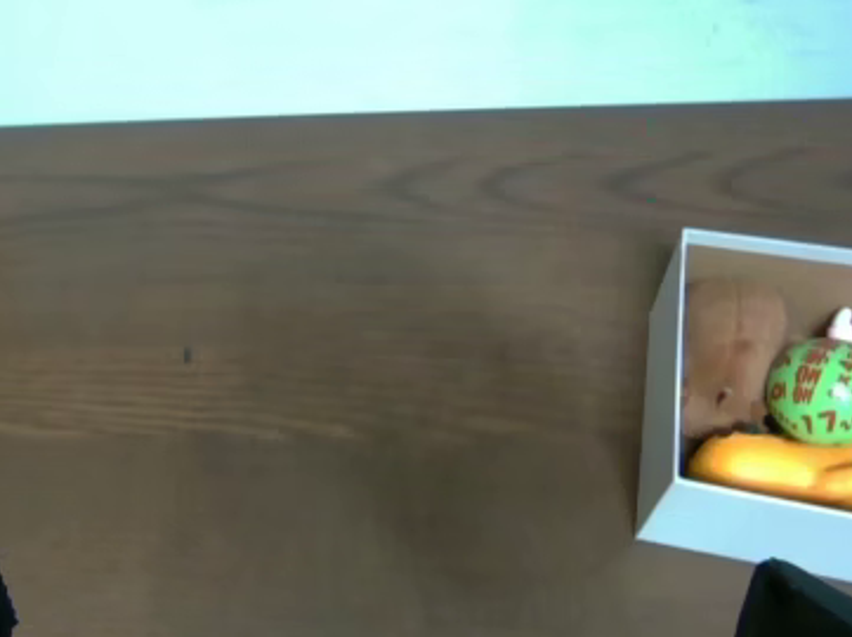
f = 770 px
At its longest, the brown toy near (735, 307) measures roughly 0.098 m.
